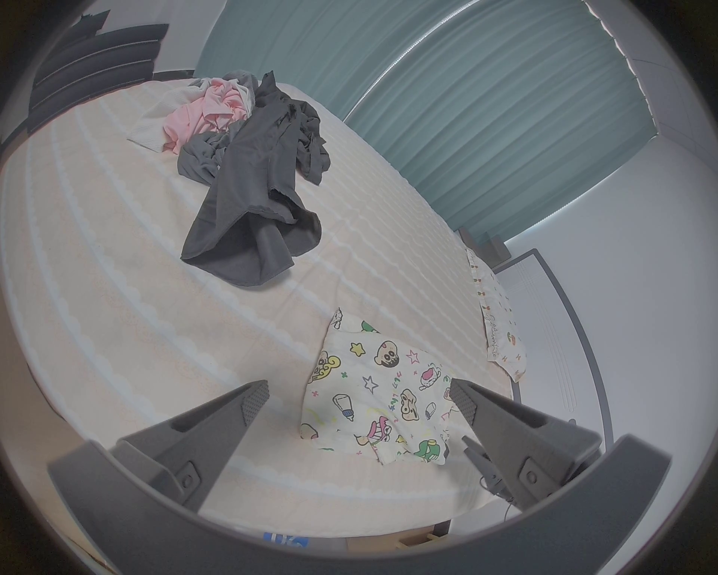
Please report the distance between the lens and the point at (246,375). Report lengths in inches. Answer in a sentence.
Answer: I'd estimate 7.4 in.
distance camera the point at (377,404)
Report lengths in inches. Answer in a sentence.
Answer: The camera is 8.9 in from the point at (377,404).
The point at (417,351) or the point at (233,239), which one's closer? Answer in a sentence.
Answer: It looks like the point at (233,239) is nearer.
